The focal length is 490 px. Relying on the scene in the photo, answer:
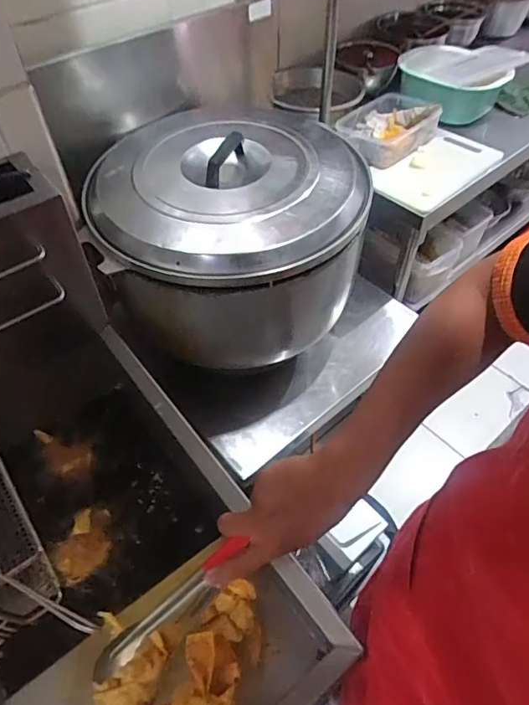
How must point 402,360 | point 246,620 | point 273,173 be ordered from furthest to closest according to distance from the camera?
1. point 273,173
2. point 246,620
3. point 402,360

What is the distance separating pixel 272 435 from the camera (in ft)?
3.380

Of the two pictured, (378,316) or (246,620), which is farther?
(378,316)

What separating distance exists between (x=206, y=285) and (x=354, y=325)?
1.835 ft

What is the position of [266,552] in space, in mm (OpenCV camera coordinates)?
(2, 187, 458)

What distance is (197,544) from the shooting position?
2.703 ft

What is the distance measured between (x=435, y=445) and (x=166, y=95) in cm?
116.3

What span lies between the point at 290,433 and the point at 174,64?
0.941 meters

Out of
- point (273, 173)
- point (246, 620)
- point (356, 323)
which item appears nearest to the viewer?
point (246, 620)

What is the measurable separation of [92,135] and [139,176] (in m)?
0.317

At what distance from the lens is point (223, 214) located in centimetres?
78.9

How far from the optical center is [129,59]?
1127 millimetres

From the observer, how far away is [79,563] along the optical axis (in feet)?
2.481

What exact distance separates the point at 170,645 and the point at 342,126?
111.1cm

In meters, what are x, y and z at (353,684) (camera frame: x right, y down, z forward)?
(0.101, 0.376, 0.556)

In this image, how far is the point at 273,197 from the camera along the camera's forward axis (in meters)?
0.809

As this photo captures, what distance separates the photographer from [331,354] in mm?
1166

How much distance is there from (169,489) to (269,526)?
0.426 metres

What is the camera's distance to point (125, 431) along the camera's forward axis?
87.5 cm

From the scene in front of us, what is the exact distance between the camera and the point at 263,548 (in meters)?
0.460

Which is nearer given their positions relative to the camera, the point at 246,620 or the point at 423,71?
the point at 246,620

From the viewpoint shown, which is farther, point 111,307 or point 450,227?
point 450,227

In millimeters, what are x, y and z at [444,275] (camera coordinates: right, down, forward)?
(480, -205, 1312)
